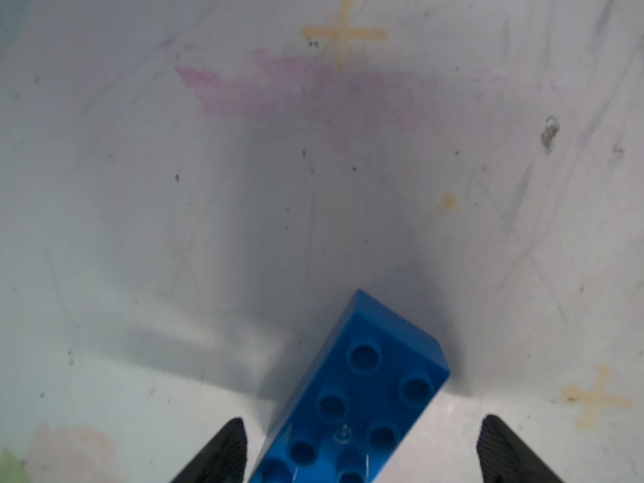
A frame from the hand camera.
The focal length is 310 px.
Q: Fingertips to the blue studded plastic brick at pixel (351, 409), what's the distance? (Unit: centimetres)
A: 1.0 cm.
